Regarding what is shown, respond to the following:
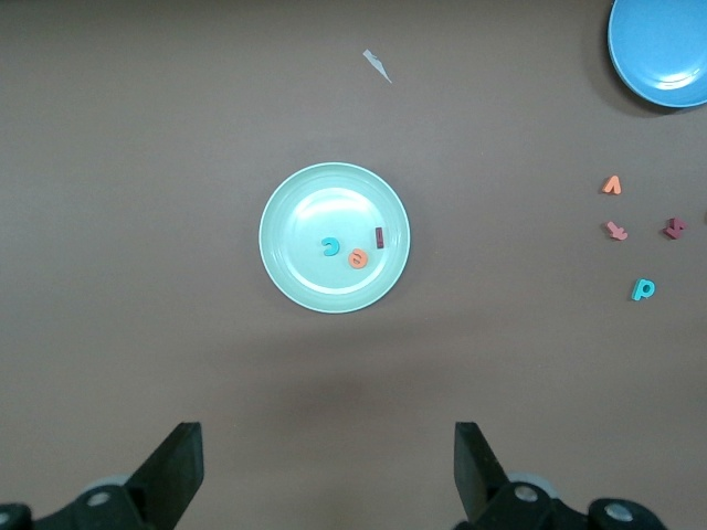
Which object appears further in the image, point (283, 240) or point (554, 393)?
point (554, 393)

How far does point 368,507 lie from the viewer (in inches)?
24.15

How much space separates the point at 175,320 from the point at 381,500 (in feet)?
1.276

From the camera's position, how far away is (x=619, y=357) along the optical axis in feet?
1.991

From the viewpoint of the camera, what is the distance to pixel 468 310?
1.957 ft

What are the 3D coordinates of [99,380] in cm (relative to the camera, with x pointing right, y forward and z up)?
(-35.7, 59.0, -15.4)

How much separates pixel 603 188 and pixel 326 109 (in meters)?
0.396

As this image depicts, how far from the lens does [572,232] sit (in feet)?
1.942

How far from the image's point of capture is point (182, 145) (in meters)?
0.569

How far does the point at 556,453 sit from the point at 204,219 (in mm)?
597

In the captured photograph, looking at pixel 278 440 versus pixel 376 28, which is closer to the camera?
pixel 376 28

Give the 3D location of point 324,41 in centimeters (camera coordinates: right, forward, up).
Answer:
(-4.3, 56.3, 30.2)

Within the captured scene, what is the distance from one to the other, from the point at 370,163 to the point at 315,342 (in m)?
0.256

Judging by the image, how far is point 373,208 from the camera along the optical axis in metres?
0.575

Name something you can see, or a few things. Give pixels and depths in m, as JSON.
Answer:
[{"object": "green plate", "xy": [320, 199], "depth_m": 0.572}]

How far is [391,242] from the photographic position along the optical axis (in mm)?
576

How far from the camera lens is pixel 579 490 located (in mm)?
620
